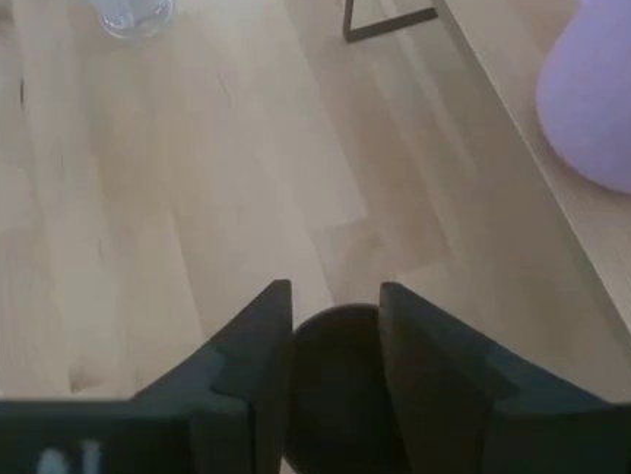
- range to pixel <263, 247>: 0.341 metres
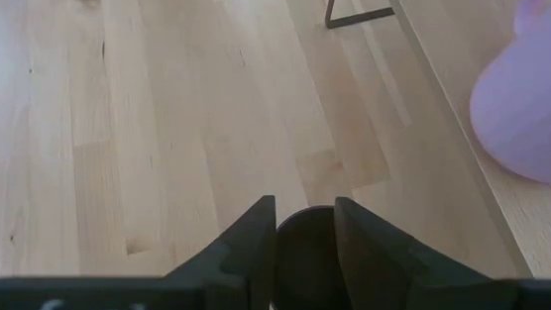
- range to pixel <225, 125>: 0.358 metres
